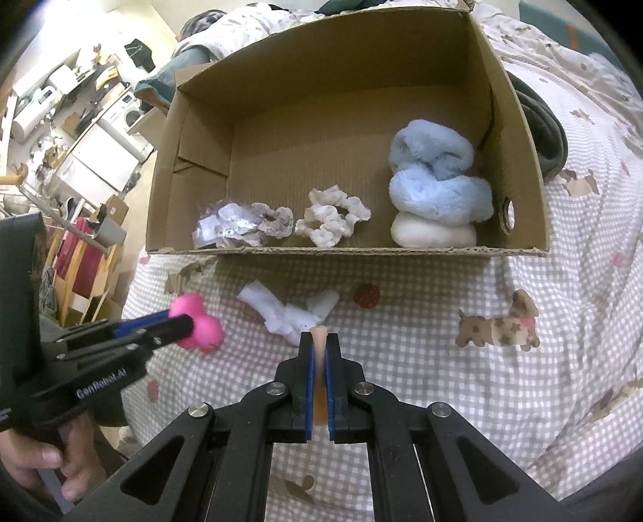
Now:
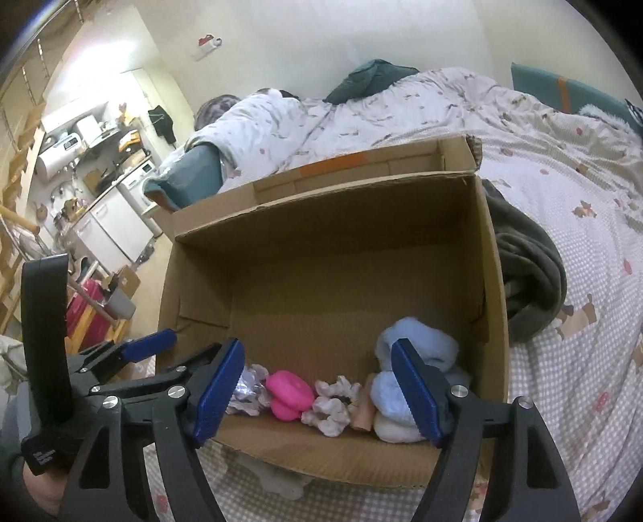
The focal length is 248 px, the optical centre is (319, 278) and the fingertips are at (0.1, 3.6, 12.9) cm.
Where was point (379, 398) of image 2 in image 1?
[399, 189]
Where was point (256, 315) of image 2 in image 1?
[259, 156]
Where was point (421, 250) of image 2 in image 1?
[424, 90]
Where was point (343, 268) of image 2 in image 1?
[348, 102]
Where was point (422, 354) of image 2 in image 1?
[439, 144]
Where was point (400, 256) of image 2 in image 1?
[404, 92]
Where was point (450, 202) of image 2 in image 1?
[451, 40]
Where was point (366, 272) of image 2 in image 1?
[371, 104]
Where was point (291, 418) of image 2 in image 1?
[288, 234]
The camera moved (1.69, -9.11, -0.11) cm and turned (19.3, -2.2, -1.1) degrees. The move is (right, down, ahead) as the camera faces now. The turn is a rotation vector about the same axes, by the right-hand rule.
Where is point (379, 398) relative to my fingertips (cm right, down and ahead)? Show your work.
In image 1: (399, 189)
Lens distortion: too large to triangulate
Depth ~ 16.0 cm
Right of the camera ~ 4.3 cm
Down from the camera ~ 8.7 cm
From the fingertips = (right, down, depth) - fingertips = (4.3, 8.7, 16.0) - (0.1, 3.6, 12.9) = (4.2, 5.1, 3.1) cm
Between the fingers? no
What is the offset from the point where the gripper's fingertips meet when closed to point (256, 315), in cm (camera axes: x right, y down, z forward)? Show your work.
In image 1: (259, 156)
Lens distortion: too large to triangulate
Depth ~ 28.3 cm
Right of the camera ~ -7.4 cm
Down from the camera ~ 4.4 cm
From the fingertips = (right, down, depth) - fingertips = (-7.4, 4.4, 28.3) - (0.1, 3.6, 12.9) = (-7.5, 0.8, 15.4) cm
Between the fingers? no
